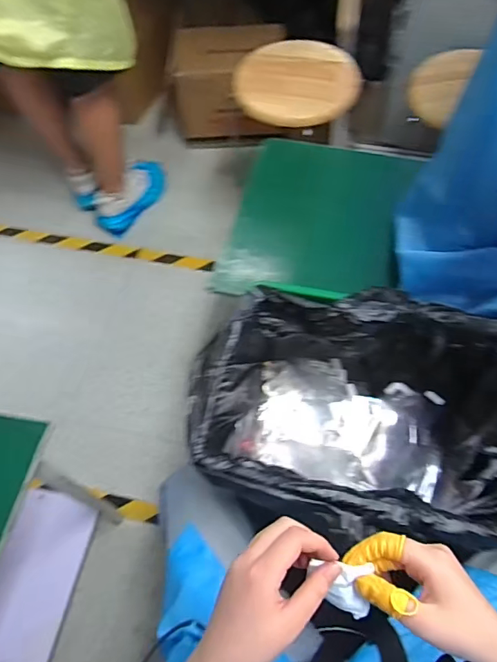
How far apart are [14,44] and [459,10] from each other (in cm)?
107.1

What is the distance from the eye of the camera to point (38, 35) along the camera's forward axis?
3.513 ft

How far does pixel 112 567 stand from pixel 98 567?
0.033 metres

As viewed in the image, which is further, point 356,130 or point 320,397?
point 356,130

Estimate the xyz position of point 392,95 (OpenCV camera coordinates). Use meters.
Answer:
(0.443, -0.710, 1.568)

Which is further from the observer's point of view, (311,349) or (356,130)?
(356,130)

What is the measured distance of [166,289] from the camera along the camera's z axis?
4.962 ft

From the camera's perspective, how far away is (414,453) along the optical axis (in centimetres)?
88.2

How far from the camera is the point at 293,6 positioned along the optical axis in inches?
68.88

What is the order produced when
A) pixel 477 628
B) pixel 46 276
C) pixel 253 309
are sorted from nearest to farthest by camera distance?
pixel 477 628, pixel 253 309, pixel 46 276

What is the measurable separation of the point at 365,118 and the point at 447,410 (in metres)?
1.182

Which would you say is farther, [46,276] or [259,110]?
[46,276]

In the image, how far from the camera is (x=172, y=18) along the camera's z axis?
5.828 feet

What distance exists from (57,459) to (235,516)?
77.1 cm

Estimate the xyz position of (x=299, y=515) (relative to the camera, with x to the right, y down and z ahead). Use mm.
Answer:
(63, 228, 579)

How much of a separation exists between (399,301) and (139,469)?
2.693 feet

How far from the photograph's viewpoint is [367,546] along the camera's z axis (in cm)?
35.1

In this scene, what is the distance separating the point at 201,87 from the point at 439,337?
128.4cm

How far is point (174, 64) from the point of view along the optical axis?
5.411 ft

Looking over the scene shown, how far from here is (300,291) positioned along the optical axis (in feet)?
2.401

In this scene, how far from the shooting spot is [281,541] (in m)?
0.337

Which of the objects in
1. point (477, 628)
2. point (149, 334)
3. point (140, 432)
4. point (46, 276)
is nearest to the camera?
point (477, 628)

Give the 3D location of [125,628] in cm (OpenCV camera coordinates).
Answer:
(-27.6, 67.0, 104.8)
